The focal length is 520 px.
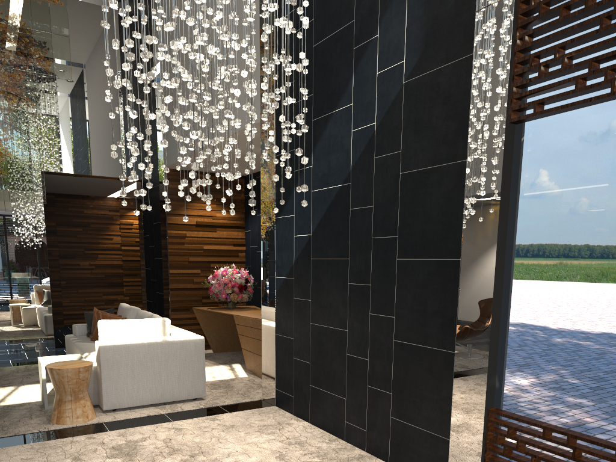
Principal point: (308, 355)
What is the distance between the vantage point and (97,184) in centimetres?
945

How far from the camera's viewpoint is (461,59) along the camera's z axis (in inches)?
115

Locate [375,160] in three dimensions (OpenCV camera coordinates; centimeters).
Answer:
(47, -137, 363)

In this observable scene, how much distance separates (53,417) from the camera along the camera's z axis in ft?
15.2

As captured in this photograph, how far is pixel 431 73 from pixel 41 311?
735 centimetres

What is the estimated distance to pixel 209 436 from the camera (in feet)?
14.2

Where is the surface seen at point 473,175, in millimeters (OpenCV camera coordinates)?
(935, -1017, 2926)

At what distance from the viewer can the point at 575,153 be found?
2.41m

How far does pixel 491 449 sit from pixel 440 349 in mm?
712

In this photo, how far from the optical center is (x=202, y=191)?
806 cm

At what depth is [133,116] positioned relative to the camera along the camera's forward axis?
2.82 metres

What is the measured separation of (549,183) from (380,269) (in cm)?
135

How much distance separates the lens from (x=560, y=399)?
258 centimetres

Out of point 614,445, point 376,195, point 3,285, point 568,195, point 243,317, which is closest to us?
point 614,445

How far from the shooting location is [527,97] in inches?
99.2

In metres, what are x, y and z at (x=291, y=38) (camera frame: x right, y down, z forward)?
(-0.14, -2.71, 4.43)

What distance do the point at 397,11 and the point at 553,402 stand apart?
8.60ft

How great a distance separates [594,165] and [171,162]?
20.8 ft

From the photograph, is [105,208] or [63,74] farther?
[105,208]

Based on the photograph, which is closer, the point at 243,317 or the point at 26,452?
the point at 26,452

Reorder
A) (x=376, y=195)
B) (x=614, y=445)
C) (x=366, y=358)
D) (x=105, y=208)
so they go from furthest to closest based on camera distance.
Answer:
(x=105, y=208) → (x=366, y=358) → (x=376, y=195) → (x=614, y=445)

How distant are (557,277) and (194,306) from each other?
6476 millimetres

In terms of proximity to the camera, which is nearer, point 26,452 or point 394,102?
point 394,102
